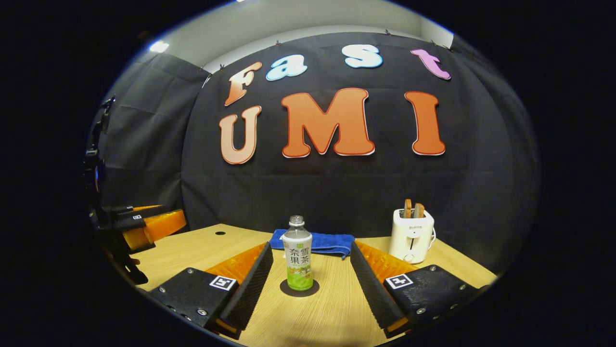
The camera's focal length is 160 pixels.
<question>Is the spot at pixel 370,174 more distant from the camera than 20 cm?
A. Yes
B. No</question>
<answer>A</answer>
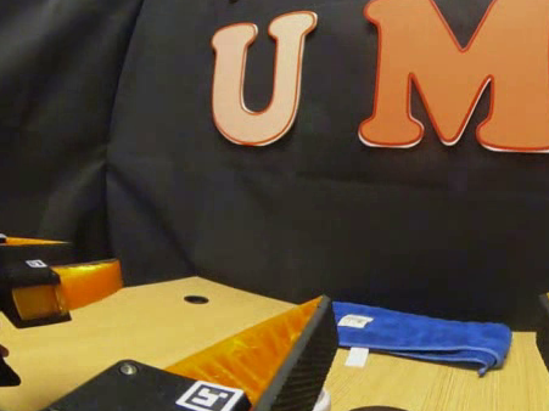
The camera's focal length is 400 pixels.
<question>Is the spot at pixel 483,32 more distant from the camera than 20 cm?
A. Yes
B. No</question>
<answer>A</answer>
